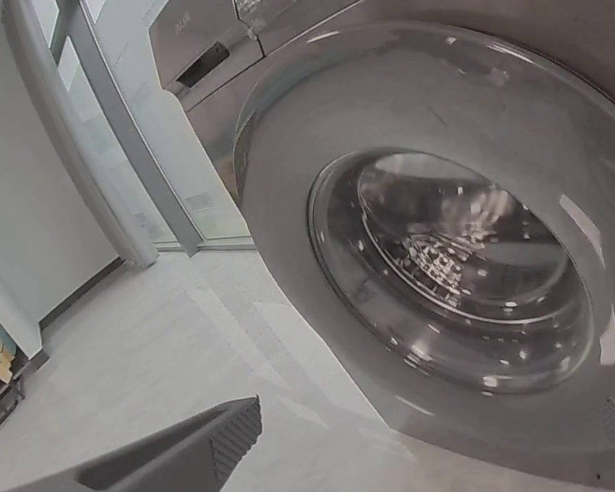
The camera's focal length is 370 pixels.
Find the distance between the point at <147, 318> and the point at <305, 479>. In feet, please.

5.5

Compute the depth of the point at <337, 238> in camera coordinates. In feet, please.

1.4

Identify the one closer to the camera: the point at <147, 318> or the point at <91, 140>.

point at <147, 318>

